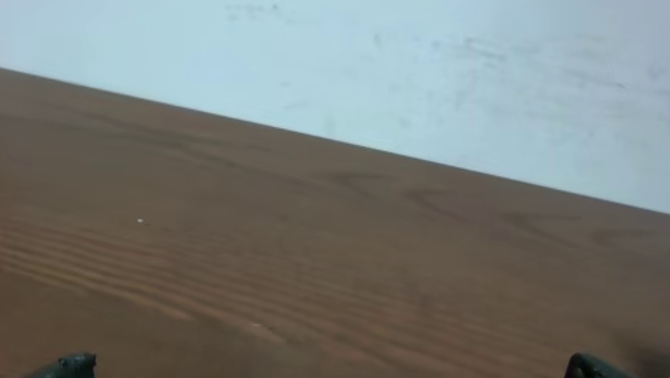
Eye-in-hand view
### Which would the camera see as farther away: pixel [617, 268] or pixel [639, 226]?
pixel [639, 226]

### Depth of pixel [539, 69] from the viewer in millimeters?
540

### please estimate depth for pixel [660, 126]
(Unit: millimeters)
553

